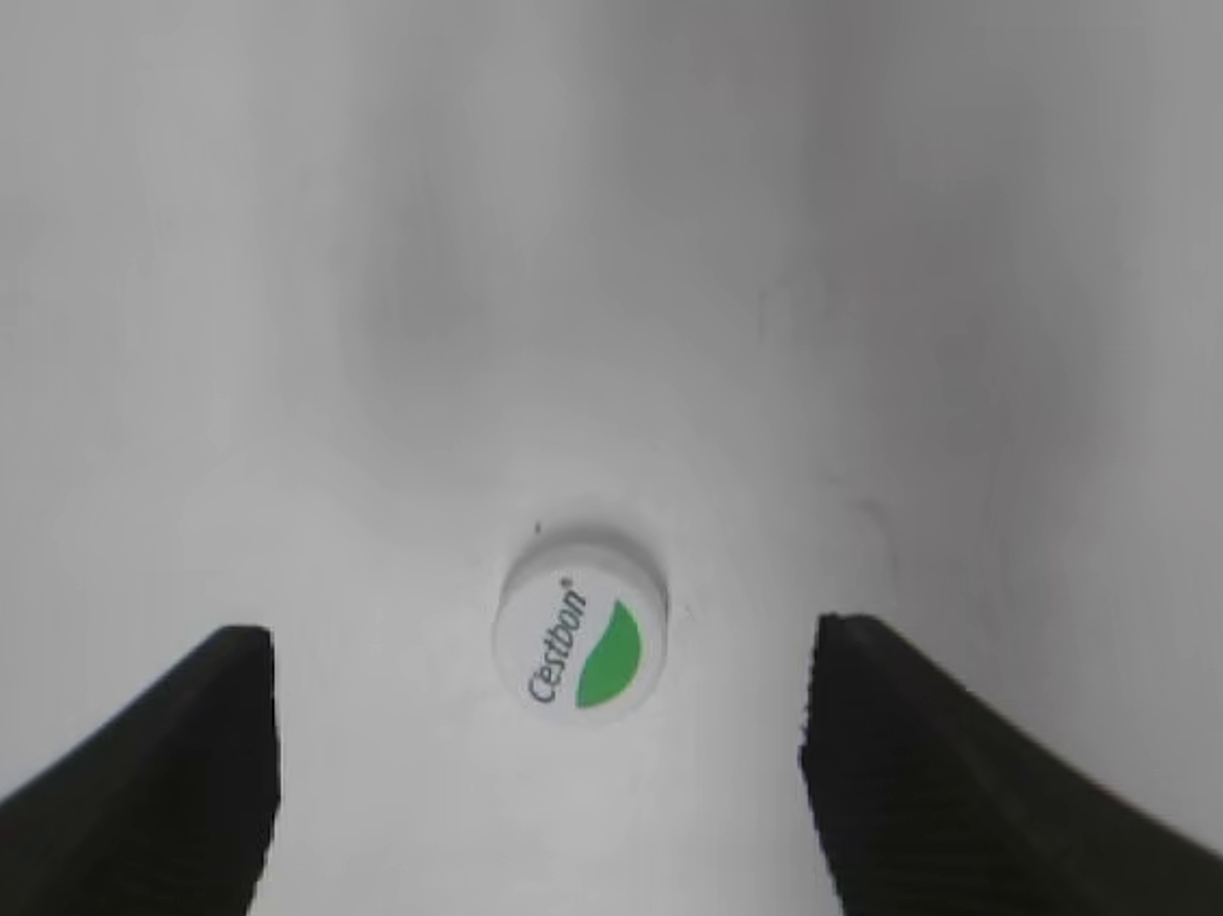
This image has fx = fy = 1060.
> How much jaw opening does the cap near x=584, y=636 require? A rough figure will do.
about 3 cm
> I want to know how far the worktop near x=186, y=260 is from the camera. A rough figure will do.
about 19 cm
